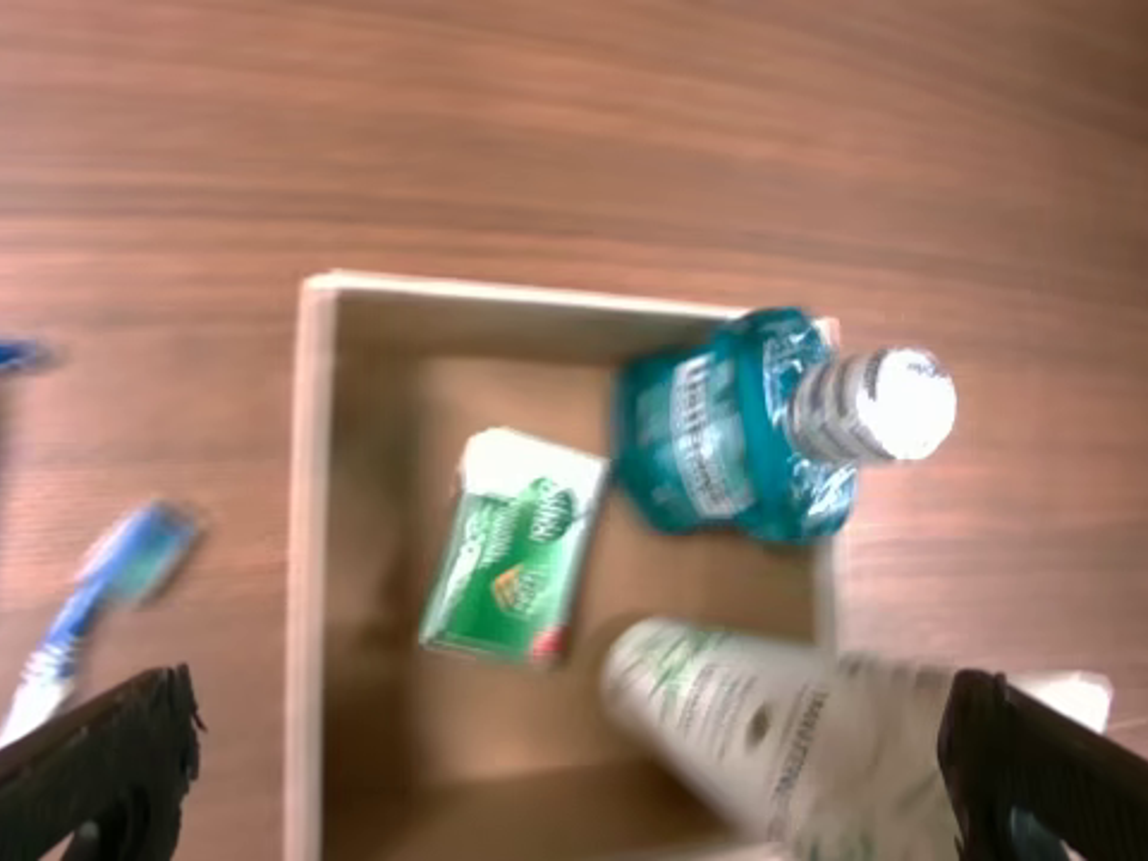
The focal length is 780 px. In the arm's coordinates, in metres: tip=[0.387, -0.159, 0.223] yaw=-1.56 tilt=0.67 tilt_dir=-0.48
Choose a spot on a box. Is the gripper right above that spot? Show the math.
Box: pixel (458, 756)
Spot straight below the gripper: (368, 578)
Gap right in the picture ~ 0.039 m
Gap up in the picture ~ -0.074 m
Picture right, in the arm's axes = (cos(yaw), sin(yaw)) = (cos(-1.56), sin(-1.56)) = (0.011, -1.000)
Picture up, in the arm's axes = (-sin(yaw), cos(yaw)) = (1.000, 0.011)
Move = gap right * picture right + gap up * picture up = 0.039 * (0.011, -1.000) + (-0.074) * (1.000, 0.011) = (-0.074, -0.040) m
New position = tip + move = (0.387, -0.159) + (-0.074, -0.040) = (0.313, -0.199) m
Length of the move = sqrt((-0.074)**2 + (-0.040)**2) = 0.084 m
Lined up (within 0.02 m)? 0.084 >= 0.02, so no
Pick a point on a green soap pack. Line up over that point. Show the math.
Green soap pack: pixel (532, 481)
Spot straight below the gripper: (368, 578)
Gap right in the picture ~ 0.061 m
Gap up in the picture ~ 0.040 m
Picture right, in the arm's axes = (cos(yaw), sin(yaw)) = (cos(-1.56), sin(-1.56)) = (0.011, -1.000)
Picture up, in the arm's axes = (-sin(yaw), cos(yaw)) = (1.000, 0.011)
Move = gap right * picture right + gap up * picture up = 0.061 * (0.011, -1.000) + 0.040 * (1.000, 0.011) = (0.041, -0.061) m
New position = tip + move = (0.387, -0.159) + (0.041, -0.061) = (0.428, -0.220) m
Length of the move = sqrt(0.041**2 + (-0.061)**2) = 0.073 m
Lined up before the move (within 0.02 m)? 0.073 >= 0.02, so no
